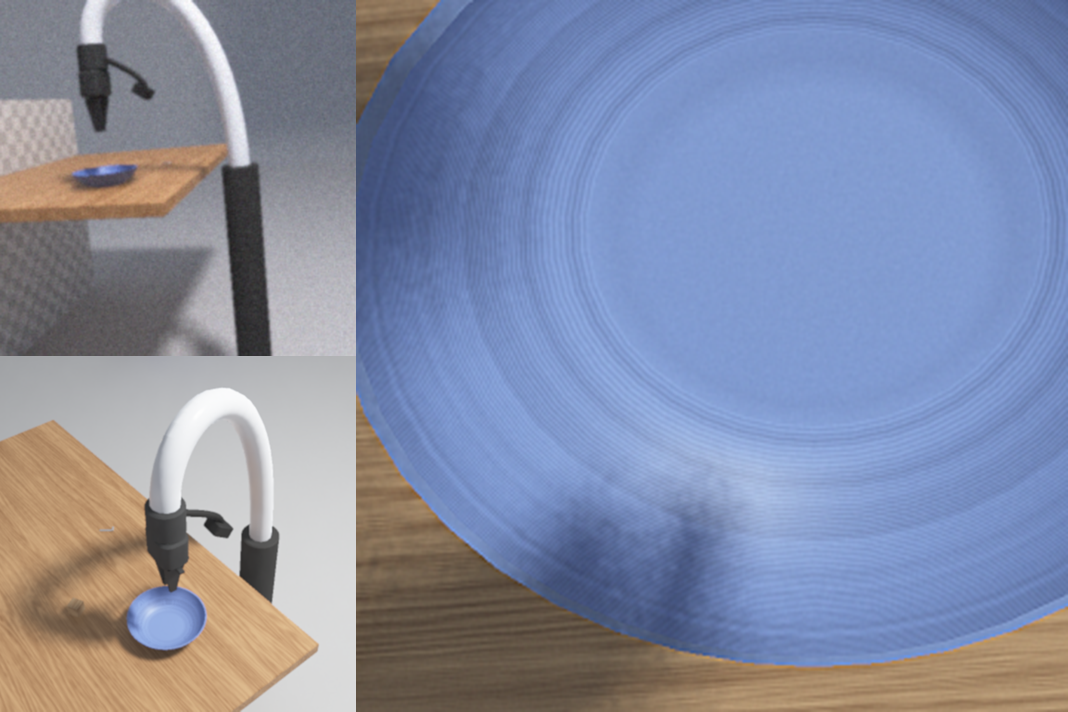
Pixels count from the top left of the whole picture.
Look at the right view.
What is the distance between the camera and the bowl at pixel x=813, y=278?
About 23.5 centimetres.
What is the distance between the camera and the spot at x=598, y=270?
About 23.7 centimetres.
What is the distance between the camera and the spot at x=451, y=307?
About 22.4 centimetres.
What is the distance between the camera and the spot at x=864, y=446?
About 25.5 centimetres.
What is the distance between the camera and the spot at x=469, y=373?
About 23.1 centimetres.
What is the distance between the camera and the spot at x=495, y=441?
About 23.7 centimetres.
